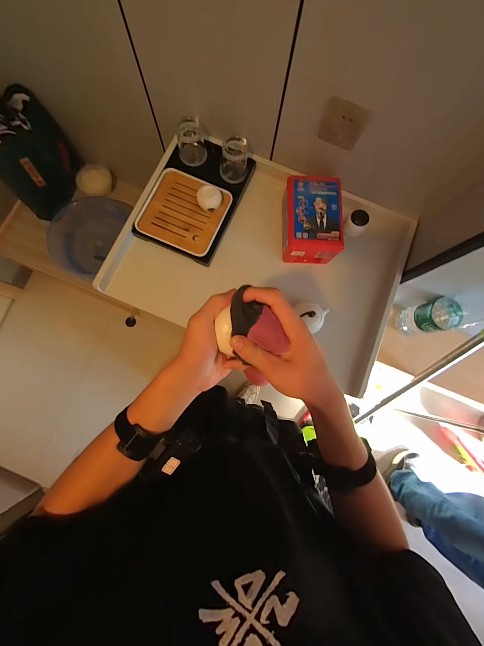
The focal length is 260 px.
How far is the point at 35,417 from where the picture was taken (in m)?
1.724

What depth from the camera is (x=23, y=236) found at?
1.050 meters

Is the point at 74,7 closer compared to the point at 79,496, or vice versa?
the point at 79,496

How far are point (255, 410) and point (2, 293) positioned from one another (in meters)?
1.579

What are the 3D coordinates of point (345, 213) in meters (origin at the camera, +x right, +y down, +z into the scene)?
(0.289, -0.307, 0.723)

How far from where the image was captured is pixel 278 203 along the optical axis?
0.726 meters

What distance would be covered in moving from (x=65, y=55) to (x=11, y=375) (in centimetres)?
159.6

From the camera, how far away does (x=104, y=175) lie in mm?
1039

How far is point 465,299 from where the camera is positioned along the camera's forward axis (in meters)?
0.659

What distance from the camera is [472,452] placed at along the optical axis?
4.337ft

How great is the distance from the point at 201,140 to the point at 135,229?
0.938 feet

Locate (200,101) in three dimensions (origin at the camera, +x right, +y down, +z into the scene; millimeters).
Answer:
(-117, -629, 734)

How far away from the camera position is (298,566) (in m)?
0.316

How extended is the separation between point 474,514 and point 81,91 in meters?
2.127

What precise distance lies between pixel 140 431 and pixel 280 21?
93.9cm

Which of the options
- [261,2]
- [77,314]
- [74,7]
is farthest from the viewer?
[77,314]

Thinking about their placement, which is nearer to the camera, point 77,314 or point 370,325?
point 370,325

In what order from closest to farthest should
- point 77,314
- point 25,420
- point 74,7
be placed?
point 74,7, point 77,314, point 25,420

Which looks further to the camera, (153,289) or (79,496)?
(153,289)

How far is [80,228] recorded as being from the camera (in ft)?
3.253

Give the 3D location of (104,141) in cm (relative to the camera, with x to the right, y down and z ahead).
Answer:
(-58.9, -77.6, 110.7)

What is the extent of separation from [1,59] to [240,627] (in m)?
1.448

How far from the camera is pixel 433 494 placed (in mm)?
1073
